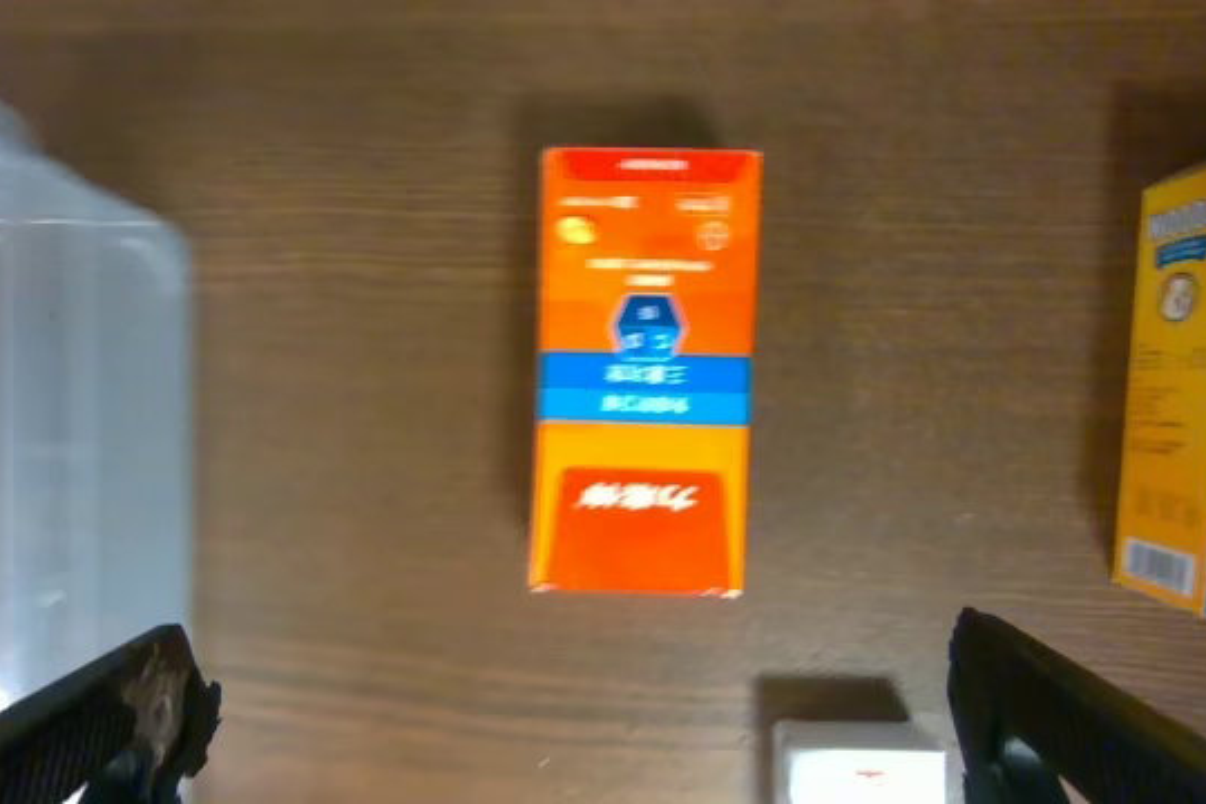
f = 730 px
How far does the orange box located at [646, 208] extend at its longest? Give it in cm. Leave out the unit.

14.5

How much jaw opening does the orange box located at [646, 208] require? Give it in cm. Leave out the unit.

6.8

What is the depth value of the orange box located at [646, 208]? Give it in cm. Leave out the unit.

23.8

